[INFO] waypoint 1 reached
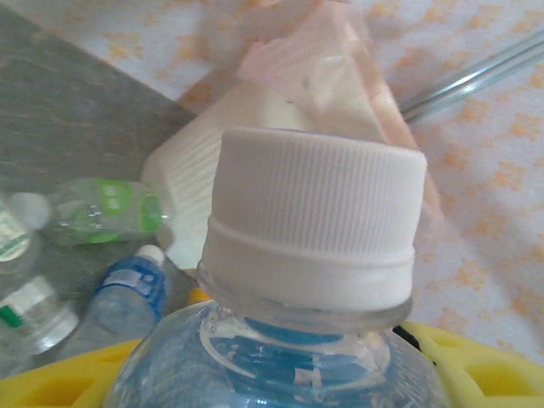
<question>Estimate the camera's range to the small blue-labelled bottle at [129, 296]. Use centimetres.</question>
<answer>around 34.6 cm</answer>
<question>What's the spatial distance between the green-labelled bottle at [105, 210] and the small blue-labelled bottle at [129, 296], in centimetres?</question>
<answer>around 8.4 cm</answer>
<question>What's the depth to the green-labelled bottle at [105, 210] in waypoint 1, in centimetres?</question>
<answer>around 36.6 cm</answer>
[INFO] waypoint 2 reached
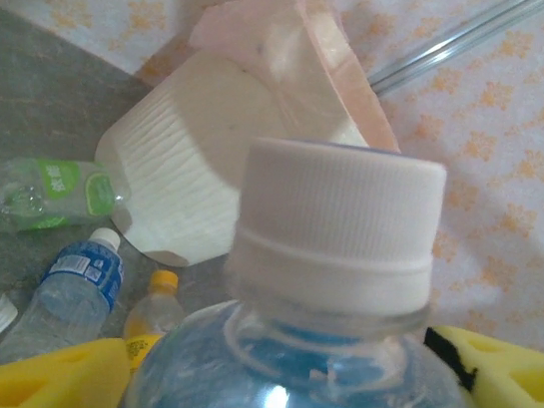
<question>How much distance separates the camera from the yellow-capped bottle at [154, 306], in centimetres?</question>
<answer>around 40.1 cm</answer>
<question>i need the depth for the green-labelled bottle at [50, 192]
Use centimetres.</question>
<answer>around 33.8 cm</answer>
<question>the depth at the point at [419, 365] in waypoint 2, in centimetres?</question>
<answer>around 7.3 cm</answer>
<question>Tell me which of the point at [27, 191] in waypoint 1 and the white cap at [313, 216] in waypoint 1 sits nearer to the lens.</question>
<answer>the white cap at [313, 216] in waypoint 1</answer>
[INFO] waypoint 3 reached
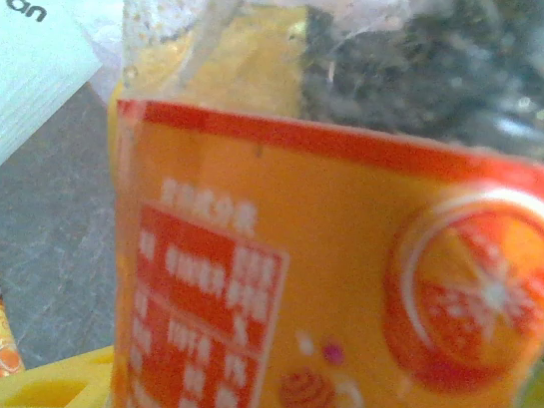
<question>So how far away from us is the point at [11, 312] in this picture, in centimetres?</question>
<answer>around 36.3 cm</answer>
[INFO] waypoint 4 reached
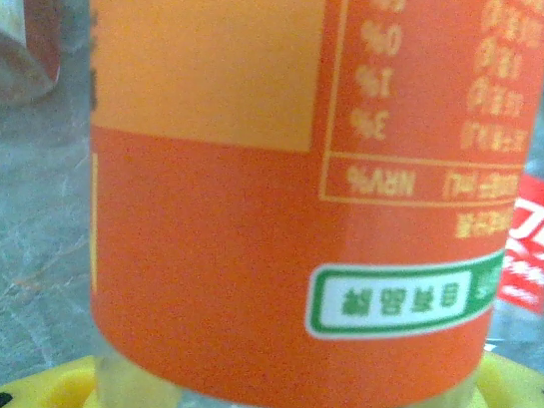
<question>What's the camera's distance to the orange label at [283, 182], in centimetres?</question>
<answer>around 4.5 cm</answer>
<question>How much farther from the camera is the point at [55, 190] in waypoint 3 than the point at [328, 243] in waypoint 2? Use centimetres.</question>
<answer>42.2 cm</answer>
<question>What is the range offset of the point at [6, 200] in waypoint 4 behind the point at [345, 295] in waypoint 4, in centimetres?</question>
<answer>around 10.5 cm</answer>
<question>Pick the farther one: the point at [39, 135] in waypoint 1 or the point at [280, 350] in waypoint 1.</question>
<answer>the point at [39, 135] in waypoint 1</answer>
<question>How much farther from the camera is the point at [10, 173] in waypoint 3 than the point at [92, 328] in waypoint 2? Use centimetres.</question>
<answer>13.4 cm</answer>
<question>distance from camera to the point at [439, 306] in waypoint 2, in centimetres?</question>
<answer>around 67.0 cm</answer>
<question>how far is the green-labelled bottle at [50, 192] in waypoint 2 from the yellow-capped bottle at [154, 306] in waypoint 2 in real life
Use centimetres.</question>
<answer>around 15.0 cm</answer>
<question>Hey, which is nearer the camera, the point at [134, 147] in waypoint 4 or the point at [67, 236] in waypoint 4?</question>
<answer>the point at [134, 147] in waypoint 4</answer>
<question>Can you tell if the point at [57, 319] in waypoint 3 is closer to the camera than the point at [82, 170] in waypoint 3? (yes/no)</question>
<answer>yes</answer>
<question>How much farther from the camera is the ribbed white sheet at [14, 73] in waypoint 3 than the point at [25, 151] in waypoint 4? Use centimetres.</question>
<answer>13.6 cm</answer>
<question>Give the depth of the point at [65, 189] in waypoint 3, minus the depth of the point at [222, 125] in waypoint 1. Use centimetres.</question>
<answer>7.8 cm</answer>
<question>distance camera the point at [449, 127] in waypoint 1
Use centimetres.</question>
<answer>around 76.5 cm</answer>
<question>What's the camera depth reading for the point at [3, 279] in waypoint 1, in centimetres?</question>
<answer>around 27.3 cm</answer>
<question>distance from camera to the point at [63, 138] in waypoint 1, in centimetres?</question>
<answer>around 42.8 cm</answer>
